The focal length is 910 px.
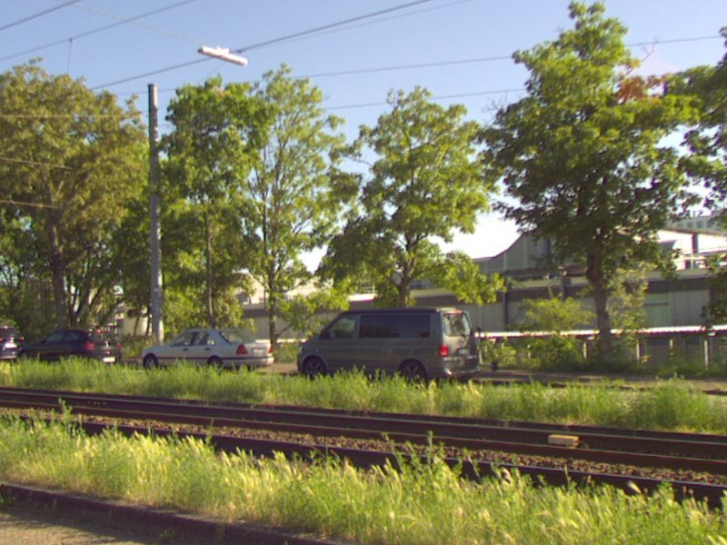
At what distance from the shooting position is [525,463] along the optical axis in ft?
30.7

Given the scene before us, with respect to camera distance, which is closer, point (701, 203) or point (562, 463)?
point (562, 463)

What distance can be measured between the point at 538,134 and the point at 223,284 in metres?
18.4

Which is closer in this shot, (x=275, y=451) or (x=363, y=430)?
(x=275, y=451)

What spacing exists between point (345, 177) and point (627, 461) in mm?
25218

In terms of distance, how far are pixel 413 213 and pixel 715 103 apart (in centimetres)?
969

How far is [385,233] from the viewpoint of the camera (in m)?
33.2

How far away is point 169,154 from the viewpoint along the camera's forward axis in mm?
33905

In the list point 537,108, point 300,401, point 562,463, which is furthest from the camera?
point 537,108

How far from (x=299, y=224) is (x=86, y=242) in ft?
34.6

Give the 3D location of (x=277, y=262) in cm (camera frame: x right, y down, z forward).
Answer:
(-375, -44, 3902)

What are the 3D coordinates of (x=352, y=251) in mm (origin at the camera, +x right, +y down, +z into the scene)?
(-494, -722, 32787)

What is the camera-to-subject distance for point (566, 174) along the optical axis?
24.3m

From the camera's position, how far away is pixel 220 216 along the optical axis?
117ft

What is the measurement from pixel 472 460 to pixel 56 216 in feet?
108

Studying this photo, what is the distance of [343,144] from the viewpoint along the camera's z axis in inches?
1555

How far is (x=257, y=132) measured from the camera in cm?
3597

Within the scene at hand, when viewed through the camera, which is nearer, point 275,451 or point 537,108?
point 275,451

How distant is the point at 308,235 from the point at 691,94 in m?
15.1

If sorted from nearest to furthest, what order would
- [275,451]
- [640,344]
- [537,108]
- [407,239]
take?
[275,451] < [537,108] < [640,344] < [407,239]

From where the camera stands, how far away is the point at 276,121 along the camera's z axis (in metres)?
39.9

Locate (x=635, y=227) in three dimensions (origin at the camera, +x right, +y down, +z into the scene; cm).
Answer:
(696, -112, 2516)

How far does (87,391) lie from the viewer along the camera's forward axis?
58.9 feet
